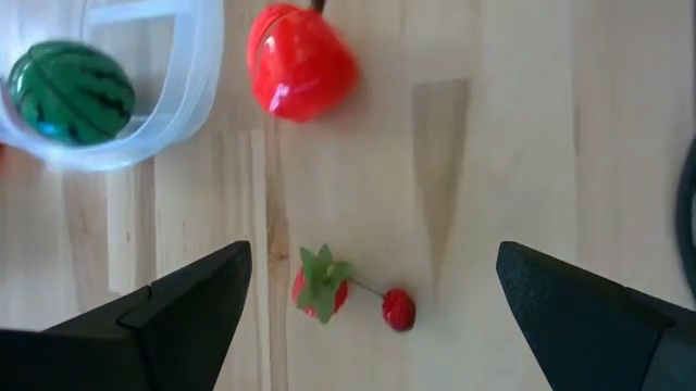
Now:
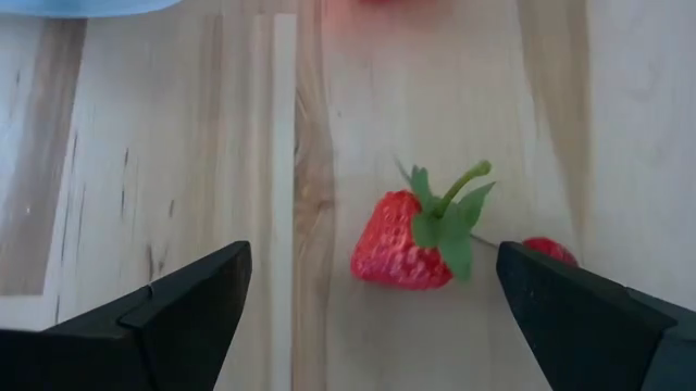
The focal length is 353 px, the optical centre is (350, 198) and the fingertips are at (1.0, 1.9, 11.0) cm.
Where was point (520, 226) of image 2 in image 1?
[397, 274]
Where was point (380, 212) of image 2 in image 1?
[299, 273]
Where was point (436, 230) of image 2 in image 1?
[317, 293]
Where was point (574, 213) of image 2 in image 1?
[433, 268]
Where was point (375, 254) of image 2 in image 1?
[297, 302]
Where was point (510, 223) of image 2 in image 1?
[391, 272]
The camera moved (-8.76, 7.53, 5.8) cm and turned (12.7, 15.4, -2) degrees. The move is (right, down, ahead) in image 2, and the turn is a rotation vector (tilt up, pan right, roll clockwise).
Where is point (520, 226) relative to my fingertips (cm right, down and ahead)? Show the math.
Match in image 1: (397, 274)
Lens distortion: small
Without the rotation = (397, 274) rotated by (-12.7, -15.4, 2) degrees = (297, 362)
Parallax in x = 297 − 520 = -223 px
Pixels from centre = 297 − 350 = -53 px
Depth = (focal length × move right − pixels from centre × move ahead) ÷ parallax = (353 × (-8.76) − (-53) × 5.8) ÷ (-223) = (-3092.28 − (-307.4)) ÷ (-223) = -2784.88 ÷ (-223) = 12.5 cm
Right of the camera = (x − centre x) × depth ÷ focal length = (520 − 350) × 12.5 ÷ 353 = 6.0 cm
Down from the camera = (y − centre y) × depth ÷ focal length = (226 − 198) × 12.5 ÷ 353 = 1.0 cm
From the fingertips = (right, down, depth) − fingertips = (6.0, 1.0, 12.5) − (1.0, 1.9, 11.0) = (5.0, -0.9, 1.5) cm
Would closing now pinch that exact spot? no
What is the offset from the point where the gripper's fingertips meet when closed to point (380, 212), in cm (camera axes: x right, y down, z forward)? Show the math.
Match in image 1: (299, 273)
Lens distortion: small
Without the rotation = (299, 273) rotated by (-12.7, -15.4, 2) degrees = (182, 367)
Parallax in x = 182 − 380 = -198 px
Pixels from centre = 182 − 350 = -168 px
Depth = (focal length × move right − pixels from centre × move ahead) ÷ parallax = (353 × (-8.76) − (-168) × 5.8) ÷ (-198) = (-3092.28 − (-974.4)) ÷ (-198) = -2117.88 ÷ (-198) = 10.7 cm
Right of the camera = (x − centre x) × depth ÷ focal length = (380 − 350) × 10.7 ÷ 353 = 0.9 cm
Down from the camera = (y − centre y) × depth ÷ focal length = (212 − 198) × 10.7 ÷ 353 = 0.4 cm
From the fingertips = (right, down, depth) − fingertips = (0.9, 0.4, 10.7) − (1.0, 1.9, 11.0) = (-0.1, -1.5, -0.3) cm
Would closing now pinch that exact spot? maybe
